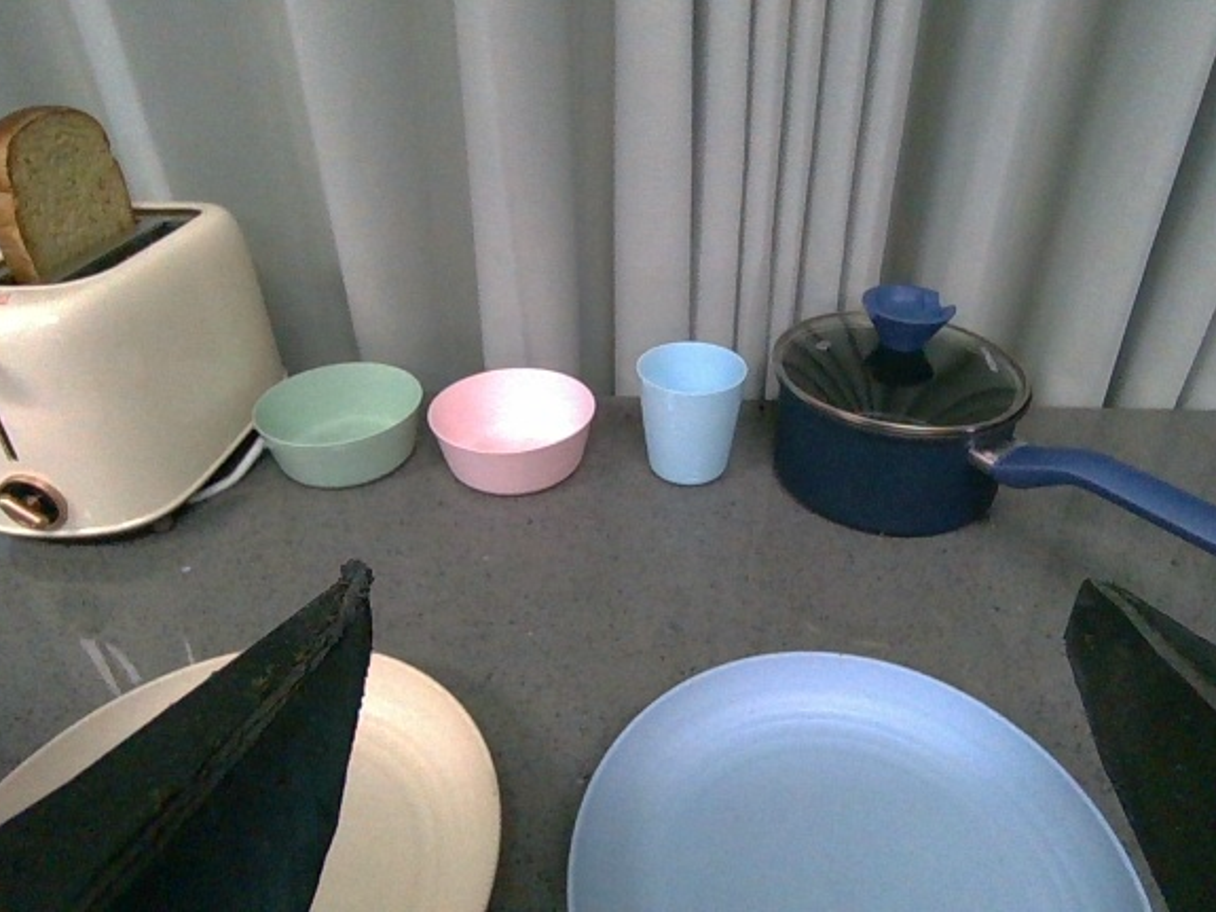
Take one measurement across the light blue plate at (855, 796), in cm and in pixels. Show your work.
Real size ≈ 21.1 cm
Edge pixels: (591, 781), (1075, 781)
Apparent size = 1075 - 591 = 484 px
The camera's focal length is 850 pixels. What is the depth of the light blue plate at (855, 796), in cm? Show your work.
Depth = focal length · real size / apparent size = 850 · 21.1 / 484 = 37.1 cm
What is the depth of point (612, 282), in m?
0.673
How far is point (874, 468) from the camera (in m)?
0.523
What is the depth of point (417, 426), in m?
0.649
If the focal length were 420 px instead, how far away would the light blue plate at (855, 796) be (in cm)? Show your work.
Depth = focal length · real size / apparent size = 420 · 21.1 / 484 = 18.3 cm
